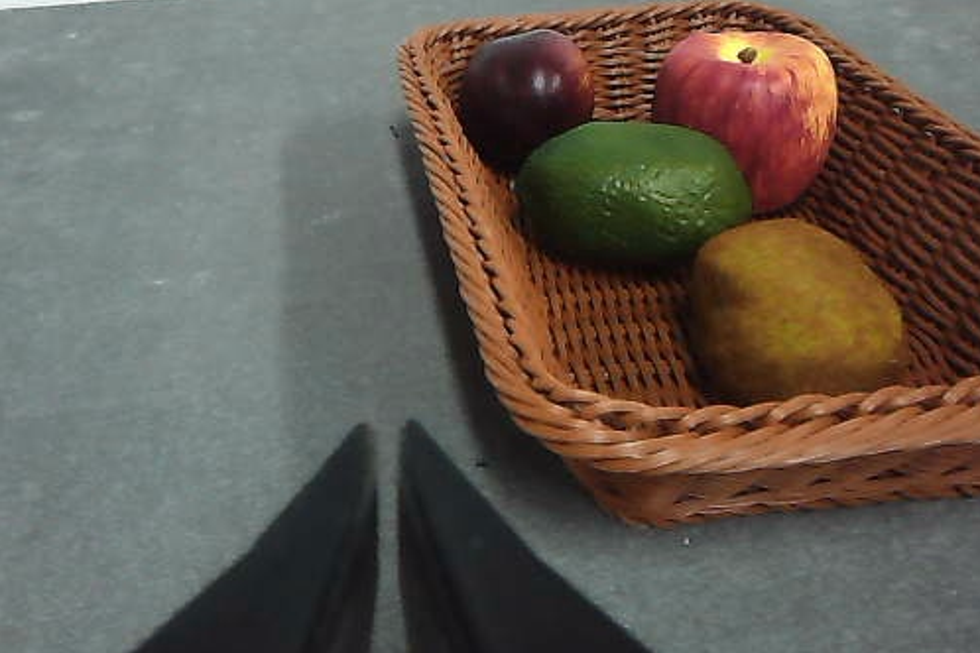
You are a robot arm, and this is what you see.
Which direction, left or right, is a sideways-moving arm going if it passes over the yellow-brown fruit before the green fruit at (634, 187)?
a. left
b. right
a

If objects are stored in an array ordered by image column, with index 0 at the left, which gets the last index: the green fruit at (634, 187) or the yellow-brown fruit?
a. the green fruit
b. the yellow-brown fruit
b

